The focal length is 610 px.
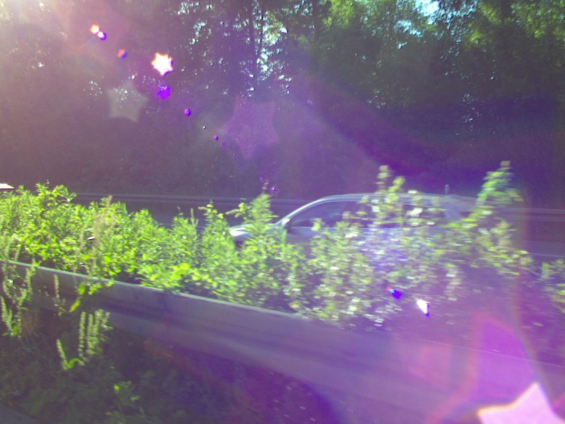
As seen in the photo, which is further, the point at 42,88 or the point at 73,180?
the point at 42,88

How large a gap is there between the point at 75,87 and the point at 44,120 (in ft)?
8.73

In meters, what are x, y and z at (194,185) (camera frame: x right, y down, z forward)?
(-3.92, -1.16, 26.67)

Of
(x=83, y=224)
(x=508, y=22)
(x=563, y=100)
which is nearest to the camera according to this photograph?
(x=83, y=224)

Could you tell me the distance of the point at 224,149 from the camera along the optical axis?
84.9 ft

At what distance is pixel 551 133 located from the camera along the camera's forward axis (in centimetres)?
1767

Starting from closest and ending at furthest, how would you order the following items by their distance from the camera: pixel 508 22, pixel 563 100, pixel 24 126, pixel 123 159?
1. pixel 563 100
2. pixel 508 22
3. pixel 123 159
4. pixel 24 126

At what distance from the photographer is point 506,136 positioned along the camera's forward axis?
1859 cm

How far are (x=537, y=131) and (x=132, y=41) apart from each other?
20.3 meters

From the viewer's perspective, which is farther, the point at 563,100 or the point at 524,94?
the point at 524,94

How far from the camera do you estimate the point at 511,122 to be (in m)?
18.5

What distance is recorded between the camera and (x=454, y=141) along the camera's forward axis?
19.8 m

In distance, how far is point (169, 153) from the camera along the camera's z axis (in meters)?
28.3

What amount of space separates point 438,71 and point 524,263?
1798cm

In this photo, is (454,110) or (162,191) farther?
(162,191)

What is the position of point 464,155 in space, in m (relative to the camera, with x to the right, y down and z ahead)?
(5.56, -1.73, 19.08)

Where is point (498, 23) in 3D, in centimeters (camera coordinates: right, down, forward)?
(654, -559, 1860)

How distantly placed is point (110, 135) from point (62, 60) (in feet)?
29.5

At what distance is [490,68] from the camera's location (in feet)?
61.5

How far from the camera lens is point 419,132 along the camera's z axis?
807 inches

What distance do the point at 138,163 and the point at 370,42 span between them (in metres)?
15.5

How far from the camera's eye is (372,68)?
20.5 m

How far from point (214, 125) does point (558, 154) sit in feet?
49.4
